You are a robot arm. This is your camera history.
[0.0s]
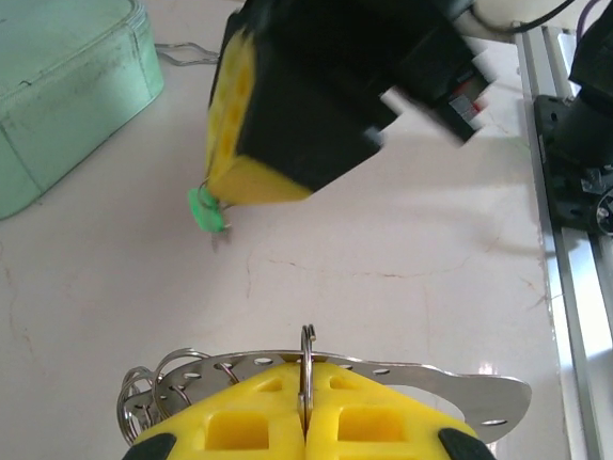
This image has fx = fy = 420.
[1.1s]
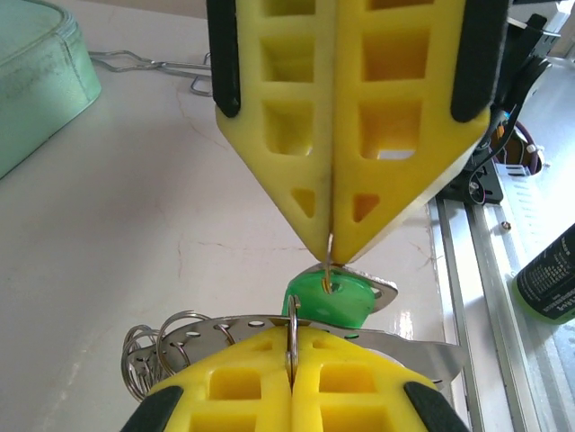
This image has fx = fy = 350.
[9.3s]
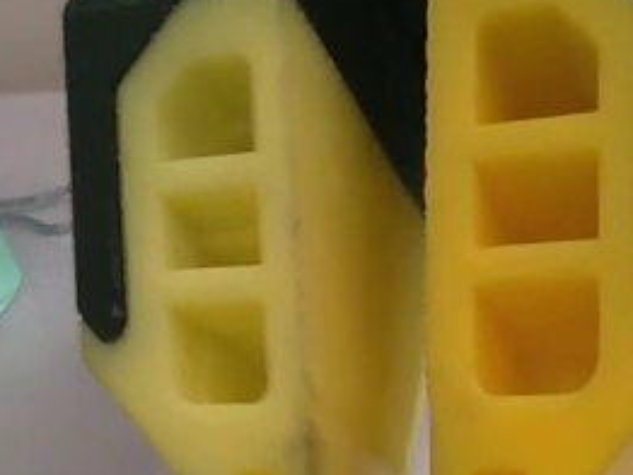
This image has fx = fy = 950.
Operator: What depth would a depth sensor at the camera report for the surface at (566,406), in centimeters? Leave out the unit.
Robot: 7.7
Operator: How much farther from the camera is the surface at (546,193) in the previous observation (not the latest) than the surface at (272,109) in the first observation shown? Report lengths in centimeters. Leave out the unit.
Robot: 25.8
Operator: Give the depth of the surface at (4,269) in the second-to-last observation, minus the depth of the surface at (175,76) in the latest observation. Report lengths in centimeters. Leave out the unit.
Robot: 18.2
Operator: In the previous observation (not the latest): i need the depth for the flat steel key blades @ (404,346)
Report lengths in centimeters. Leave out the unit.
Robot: 11.4
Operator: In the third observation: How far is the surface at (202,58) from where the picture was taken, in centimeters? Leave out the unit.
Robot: 9.7
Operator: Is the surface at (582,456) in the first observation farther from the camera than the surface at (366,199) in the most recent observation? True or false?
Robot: True
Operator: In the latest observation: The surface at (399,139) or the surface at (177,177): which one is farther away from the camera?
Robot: surface at (399,139)
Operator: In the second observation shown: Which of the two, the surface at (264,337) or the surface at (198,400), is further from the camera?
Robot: surface at (264,337)
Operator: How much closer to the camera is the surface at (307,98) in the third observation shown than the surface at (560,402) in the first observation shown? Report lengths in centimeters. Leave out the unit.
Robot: 16.7
